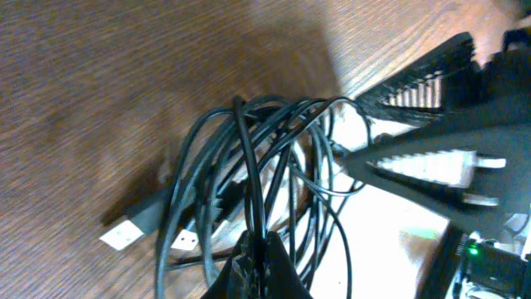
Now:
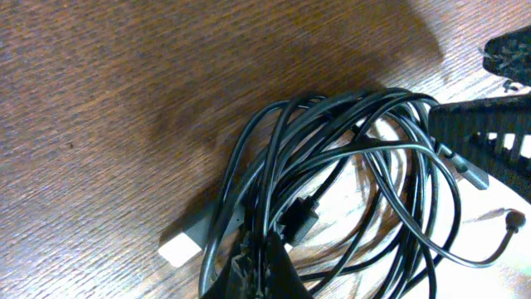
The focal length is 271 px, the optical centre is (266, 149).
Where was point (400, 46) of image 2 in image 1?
[280, 65]
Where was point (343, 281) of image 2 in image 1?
hidden
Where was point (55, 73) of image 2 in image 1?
out of view
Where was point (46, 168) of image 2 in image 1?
out of view
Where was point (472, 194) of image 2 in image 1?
hidden
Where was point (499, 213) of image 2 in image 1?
hidden
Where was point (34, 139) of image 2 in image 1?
out of view
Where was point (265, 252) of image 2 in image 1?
on the gripper
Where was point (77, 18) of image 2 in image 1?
out of view
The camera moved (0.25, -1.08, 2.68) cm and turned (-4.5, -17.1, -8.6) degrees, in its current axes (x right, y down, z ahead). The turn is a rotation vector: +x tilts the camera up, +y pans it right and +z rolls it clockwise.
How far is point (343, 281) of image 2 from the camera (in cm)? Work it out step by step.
Same point in image 1: hidden, so can't triangulate
Estimated depth: about 15.1 cm
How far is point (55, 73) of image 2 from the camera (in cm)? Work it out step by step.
Same point in image 1: out of view, so can't triangulate
Estimated depth: about 8.1 cm
